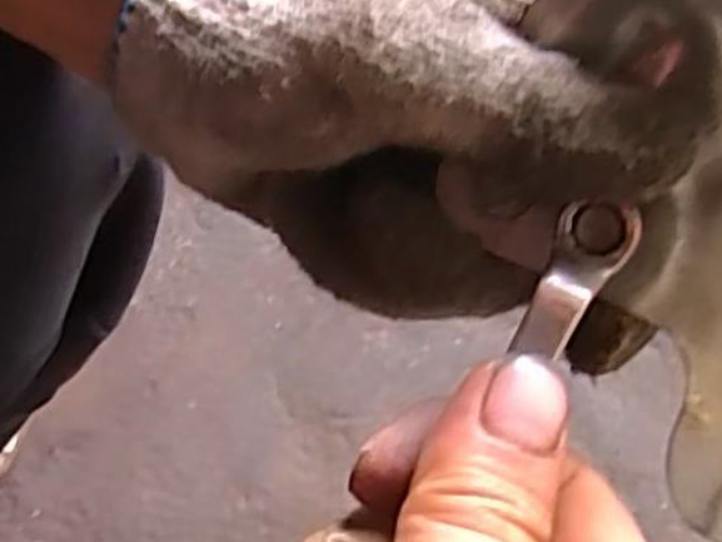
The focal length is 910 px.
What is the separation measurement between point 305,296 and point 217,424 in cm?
10.9

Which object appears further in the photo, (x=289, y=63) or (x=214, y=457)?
(x=214, y=457)

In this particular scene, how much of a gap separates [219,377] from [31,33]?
1.442ft

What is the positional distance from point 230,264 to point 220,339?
5.7cm

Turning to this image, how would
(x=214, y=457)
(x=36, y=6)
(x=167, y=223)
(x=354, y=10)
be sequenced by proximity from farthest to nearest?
(x=167, y=223) > (x=214, y=457) > (x=36, y=6) > (x=354, y=10)

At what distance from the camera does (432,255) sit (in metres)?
0.182

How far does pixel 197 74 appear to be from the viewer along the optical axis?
18.3 centimetres

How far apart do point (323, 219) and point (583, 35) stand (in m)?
0.068

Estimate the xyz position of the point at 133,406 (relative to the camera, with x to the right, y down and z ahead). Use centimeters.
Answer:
(-15.6, 9.1, 65.0)

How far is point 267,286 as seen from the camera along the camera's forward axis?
2.223 feet

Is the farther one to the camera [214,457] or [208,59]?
[214,457]

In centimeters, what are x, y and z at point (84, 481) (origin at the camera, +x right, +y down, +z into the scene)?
(-18.2, 13.7, 63.2)

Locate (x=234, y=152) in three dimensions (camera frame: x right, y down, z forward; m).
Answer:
(-0.027, -0.026, 0.196)

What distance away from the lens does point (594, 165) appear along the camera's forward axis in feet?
0.538

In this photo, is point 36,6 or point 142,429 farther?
point 142,429

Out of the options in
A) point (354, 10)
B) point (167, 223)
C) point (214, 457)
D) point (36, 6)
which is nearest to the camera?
point (354, 10)

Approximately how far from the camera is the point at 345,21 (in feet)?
0.544

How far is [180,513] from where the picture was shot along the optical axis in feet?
2.030

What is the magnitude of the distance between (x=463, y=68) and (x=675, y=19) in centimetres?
4.5

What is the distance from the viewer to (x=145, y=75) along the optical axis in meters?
0.198

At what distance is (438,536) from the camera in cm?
13.9

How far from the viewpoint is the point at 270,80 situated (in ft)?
0.566

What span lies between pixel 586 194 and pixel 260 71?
6.7cm
